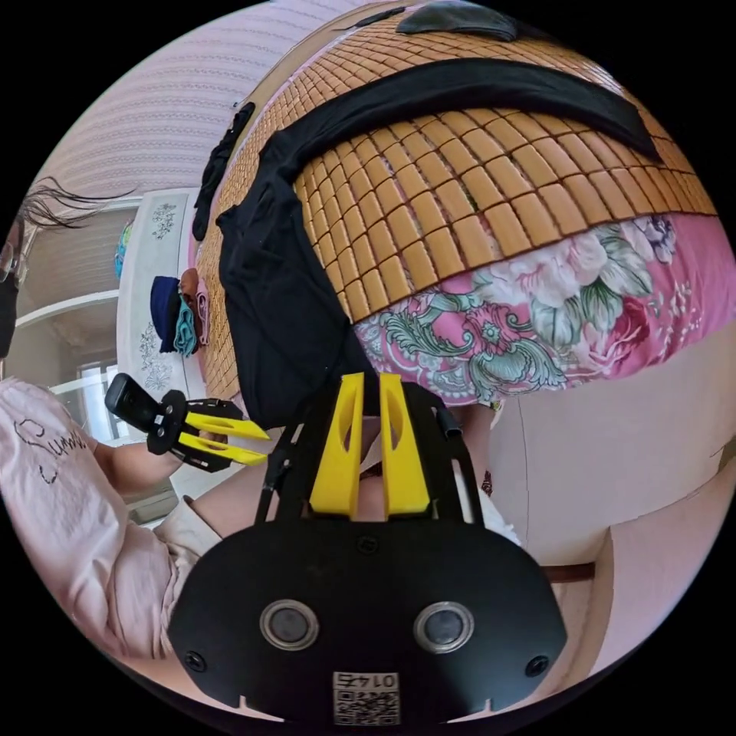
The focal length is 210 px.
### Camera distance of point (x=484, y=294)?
~17.2 centimeters

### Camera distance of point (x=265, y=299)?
~39.5 centimeters

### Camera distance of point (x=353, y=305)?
~26.5 centimeters

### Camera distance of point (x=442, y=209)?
~16.8 centimeters

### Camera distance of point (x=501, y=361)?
~18.8 centimeters

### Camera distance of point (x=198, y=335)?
~85.9 centimeters

